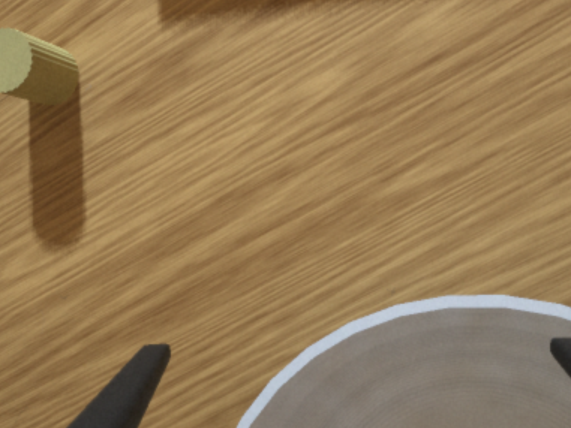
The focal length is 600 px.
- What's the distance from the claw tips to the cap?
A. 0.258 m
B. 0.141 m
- B
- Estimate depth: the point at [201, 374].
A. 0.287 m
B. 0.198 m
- B
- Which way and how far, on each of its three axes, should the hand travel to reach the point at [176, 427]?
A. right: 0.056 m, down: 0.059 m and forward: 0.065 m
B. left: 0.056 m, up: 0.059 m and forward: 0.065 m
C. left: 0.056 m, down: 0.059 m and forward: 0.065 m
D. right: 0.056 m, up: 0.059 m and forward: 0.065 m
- C
